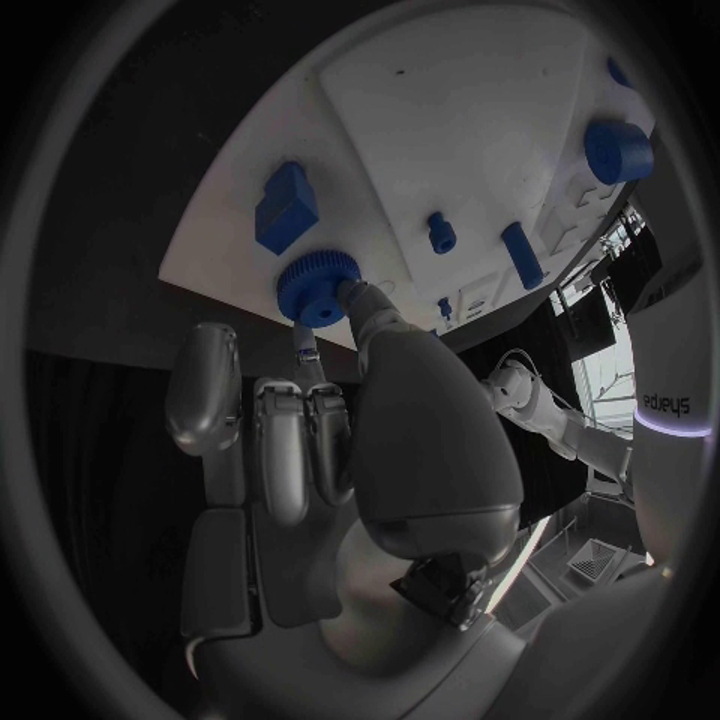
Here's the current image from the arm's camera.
Query: Compute the depth of point [486, 213] in camera coordinates. Roughly is fine.
Result: 93 mm
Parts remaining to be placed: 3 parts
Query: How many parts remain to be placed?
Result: 3 parts
Query: From the camera, how far is point [266, 273]? Roughly is fine.
Result: 114 mm
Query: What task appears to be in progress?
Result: The robotic hand appears to be grasping or handling a toothed part at the edge of the work surface.
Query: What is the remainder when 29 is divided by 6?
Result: The remainder is 5.
Query: Camera-to-blue block seen at [287, 207] range? Roughly is fine.
Result: 57 mm
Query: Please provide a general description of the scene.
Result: A grey robotic hand reaches toward a pale work surface on which several blue parts are arranged. Another pale robotic arm is visible to the right, and the surroundings are largely dark. The view is circular and distorted, with black borders at the edges.
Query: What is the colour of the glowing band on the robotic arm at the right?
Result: The glowing band is pale purple.
Query: Is the blue ridged wheel seen at [312, 290] out past 80 mm from the camera? Yes or no?
Result: yes
